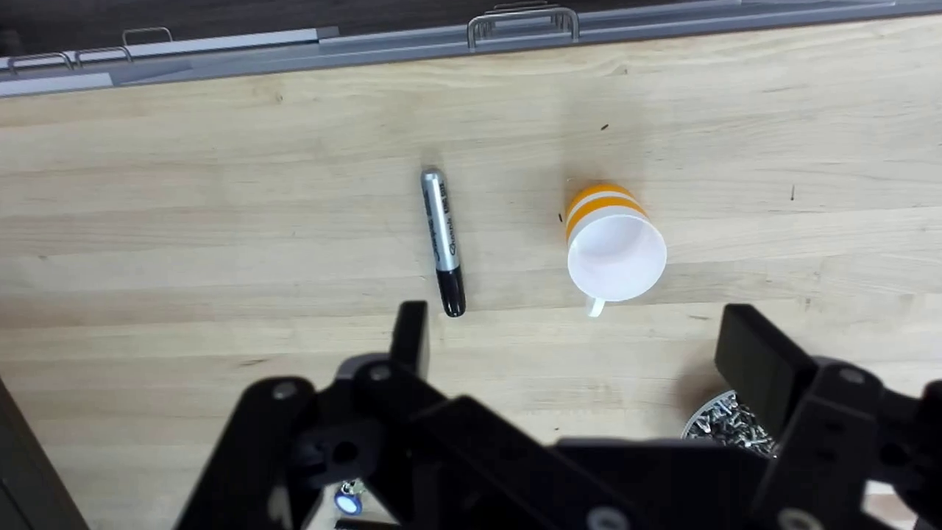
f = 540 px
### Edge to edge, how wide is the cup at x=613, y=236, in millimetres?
68 millimetres

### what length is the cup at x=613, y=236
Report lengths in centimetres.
9.9 centimetres

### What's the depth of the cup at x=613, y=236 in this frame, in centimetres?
40.2 centimetres

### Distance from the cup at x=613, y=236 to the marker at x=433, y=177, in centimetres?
15.8 centimetres

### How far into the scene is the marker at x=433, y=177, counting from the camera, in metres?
0.457 metres

